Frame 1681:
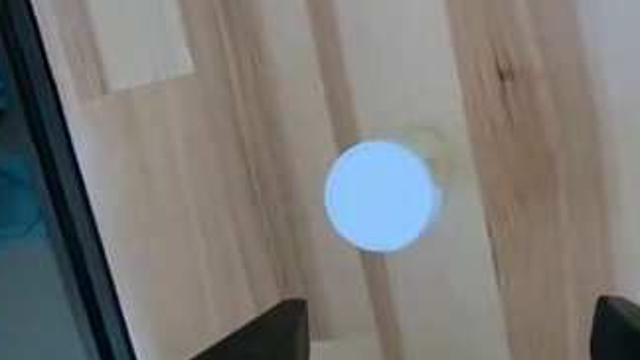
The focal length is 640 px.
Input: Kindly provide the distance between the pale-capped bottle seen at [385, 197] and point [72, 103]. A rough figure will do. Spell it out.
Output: Fourteen centimetres.
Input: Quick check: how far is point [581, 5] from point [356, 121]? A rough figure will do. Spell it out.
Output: Eight centimetres.
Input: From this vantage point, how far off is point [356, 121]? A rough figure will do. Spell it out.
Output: Twenty-one centimetres.
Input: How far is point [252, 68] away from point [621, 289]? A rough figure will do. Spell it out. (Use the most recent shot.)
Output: Fourteen centimetres.
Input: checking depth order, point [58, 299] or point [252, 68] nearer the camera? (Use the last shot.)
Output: Point [252, 68].
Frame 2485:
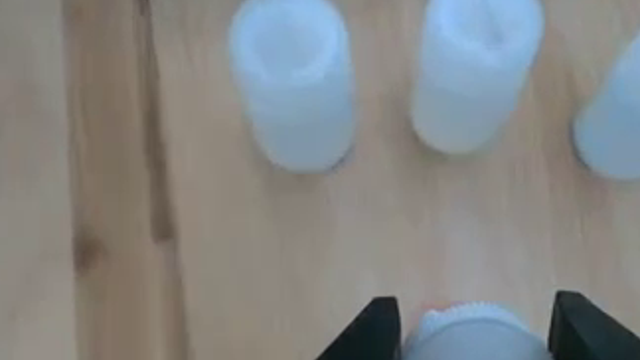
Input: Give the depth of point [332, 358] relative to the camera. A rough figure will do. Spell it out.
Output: Eight centimetres.
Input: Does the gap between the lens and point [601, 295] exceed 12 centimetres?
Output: Yes.
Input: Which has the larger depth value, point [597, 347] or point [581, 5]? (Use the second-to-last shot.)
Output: Point [581, 5].
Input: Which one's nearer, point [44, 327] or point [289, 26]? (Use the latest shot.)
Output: Point [289, 26].
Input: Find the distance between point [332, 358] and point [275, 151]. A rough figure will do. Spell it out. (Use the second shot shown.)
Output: Fourteen centimetres.
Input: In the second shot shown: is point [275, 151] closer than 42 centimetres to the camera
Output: Yes.
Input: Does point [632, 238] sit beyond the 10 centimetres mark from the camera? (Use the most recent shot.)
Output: Yes.
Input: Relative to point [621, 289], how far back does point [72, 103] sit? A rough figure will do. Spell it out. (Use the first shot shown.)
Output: Five centimetres.
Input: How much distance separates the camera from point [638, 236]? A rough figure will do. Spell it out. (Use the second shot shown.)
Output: Twenty-one centimetres.
